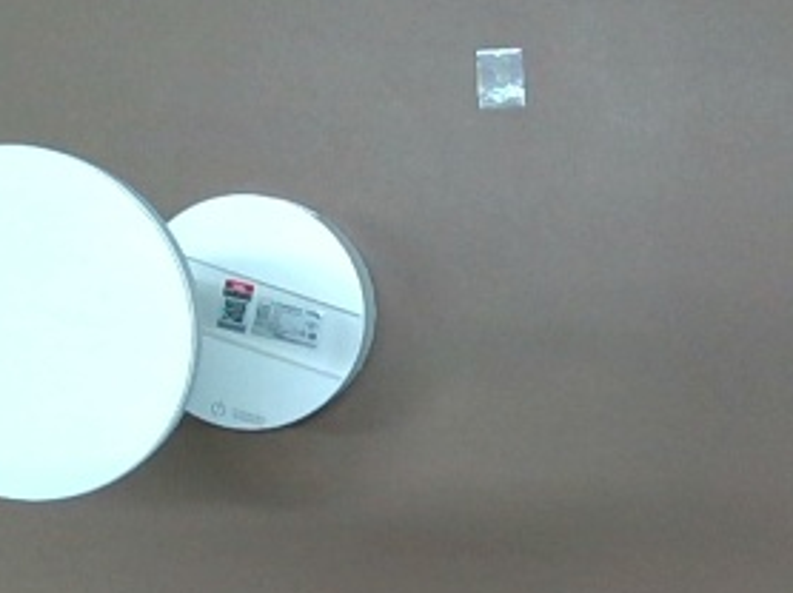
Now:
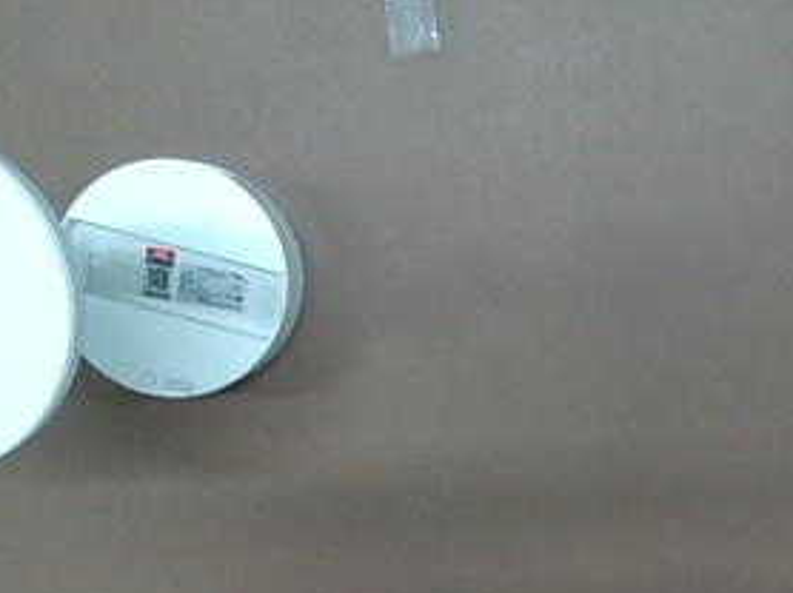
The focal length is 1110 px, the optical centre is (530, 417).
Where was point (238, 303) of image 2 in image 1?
[311, 340]
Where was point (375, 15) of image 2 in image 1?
[465, 69]
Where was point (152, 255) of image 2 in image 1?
[231, 287]
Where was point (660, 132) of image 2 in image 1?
[735, 201]
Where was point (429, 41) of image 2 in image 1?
[516, 97]
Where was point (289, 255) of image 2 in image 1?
[366, 296]
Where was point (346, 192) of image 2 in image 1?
[424, 238]
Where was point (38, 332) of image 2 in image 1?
[159, 364]
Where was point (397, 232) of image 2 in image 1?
[472, 280]
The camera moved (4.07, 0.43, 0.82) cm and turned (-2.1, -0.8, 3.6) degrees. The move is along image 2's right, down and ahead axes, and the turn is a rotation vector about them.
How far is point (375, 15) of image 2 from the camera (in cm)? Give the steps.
In image 1: (465, 69)
Lens distortion: small
Without the rotation = (465, 69) rotated by (2.1, 0.8, -3.6) degrees = (457, 28)
Shift in x = 457 - 375 = 82 px
Pixels from centre = 457 - 530 = -73 px
Depth = (focal length * move right - pixels from centre * move ahead) / shift = (1110 * 4.07 - (-73) * 0.82) / 82 = (4517.7 - (-59.86)) / 82 = 4577.56 / 82 = 55.8 cm
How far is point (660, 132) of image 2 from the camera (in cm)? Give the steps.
In image 1: (735, 201)
Lens distortion: small
Without the rotation = (735, 201) rotated by (2.1, 0.8, -3.6) degrees = (737, 145)
Shift in x = 737 - 660 = 77 px
Pixels from centre = 737 - 530 = 207 px
Depth = (focal length * move right - pixels from centre * move ahead) / shift = (1110 * 4.07 - 207 * 0.82) / 77 = (4517.7 - 169.74) / 77 = 4347.96 / 77 = 56.5 cm
